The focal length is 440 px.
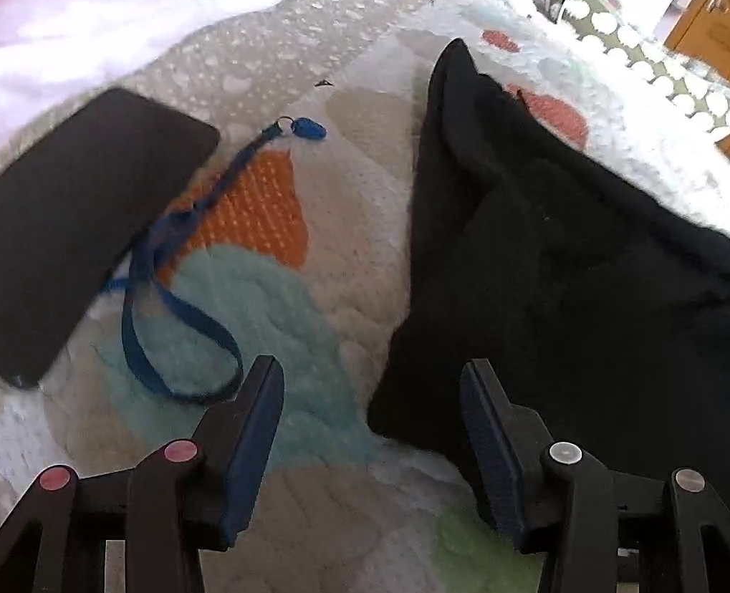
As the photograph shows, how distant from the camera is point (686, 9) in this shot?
1710 millimetres

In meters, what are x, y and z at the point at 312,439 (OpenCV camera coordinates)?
(-0.017, 0.048, 0.142)

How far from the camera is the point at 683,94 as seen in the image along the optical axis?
56.1 centimetres

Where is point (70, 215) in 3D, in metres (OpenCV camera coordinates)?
(-0.117, -0.030, 0.145)

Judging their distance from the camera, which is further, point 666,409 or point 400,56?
point 400,56

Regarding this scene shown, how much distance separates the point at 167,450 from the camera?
0.07 m

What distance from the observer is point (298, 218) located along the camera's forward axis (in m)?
0.19

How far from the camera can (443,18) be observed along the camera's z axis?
1.346ft

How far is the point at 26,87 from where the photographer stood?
18.4 centimetres

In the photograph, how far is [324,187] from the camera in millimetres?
210

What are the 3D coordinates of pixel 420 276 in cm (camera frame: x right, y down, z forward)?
(2.4, -0.9, 19.2)

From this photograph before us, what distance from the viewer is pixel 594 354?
0.624ft

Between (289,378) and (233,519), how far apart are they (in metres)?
0.08

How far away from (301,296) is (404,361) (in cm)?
4.6

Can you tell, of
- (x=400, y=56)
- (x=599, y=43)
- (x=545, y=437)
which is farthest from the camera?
(x=599, y=43)

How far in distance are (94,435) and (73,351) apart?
0.03 metres

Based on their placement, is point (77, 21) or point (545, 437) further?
point (77, 21)

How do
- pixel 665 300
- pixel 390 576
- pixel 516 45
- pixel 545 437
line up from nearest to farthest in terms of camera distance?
pixel 545 437 < pixel 390 576 < pixel 665 300 < pixel 516 45

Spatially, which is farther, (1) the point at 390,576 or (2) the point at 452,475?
(2) the point at 452,475

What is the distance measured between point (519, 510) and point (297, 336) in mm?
107

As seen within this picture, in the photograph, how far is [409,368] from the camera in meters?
0.16

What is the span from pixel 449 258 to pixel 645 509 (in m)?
0.14

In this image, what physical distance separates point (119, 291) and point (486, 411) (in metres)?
0.13
